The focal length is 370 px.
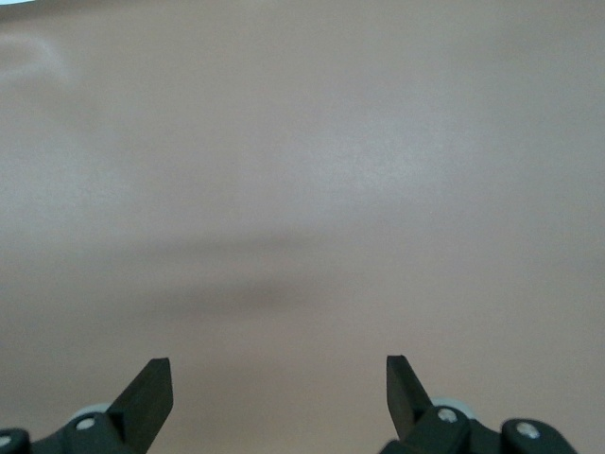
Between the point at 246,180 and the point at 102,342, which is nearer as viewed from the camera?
the point at 246,180

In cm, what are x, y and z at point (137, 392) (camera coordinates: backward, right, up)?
(-12.1, -5.6, -5.4)

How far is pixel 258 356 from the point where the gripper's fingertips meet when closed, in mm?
509

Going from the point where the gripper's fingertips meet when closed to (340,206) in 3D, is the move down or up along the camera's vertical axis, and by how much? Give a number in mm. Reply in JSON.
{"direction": "up", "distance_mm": 96}

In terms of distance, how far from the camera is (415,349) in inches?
24.64

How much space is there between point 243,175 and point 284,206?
3.36 inches

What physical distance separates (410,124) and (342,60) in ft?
0.493

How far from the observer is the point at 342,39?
1.906 feet

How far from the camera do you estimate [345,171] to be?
60.2cm

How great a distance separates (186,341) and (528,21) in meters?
0.769

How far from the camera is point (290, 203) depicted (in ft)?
2.006

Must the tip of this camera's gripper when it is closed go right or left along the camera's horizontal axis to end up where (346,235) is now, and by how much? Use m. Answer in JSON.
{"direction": "right", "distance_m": 0.080}

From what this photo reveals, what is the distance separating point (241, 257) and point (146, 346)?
0.239m

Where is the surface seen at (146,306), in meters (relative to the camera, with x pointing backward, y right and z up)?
(-0.641, -0.278, -0.138)

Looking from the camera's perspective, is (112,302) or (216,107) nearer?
(216,107)

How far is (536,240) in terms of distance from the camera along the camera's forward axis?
59.9cm

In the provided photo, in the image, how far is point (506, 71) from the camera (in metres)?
0.574

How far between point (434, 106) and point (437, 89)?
0.027 metres

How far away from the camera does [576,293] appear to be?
1.982 ft

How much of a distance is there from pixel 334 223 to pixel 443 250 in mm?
188

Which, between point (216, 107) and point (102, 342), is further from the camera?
point (102, 342)

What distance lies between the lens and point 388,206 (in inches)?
23.80

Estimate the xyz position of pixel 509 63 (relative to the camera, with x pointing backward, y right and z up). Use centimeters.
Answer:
(-57.2, 32.4, 26.0)

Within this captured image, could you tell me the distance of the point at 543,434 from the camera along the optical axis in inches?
3.66

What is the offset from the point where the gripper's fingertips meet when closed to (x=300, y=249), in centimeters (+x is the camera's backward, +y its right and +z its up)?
(-45.4, 0.3, 2.5)
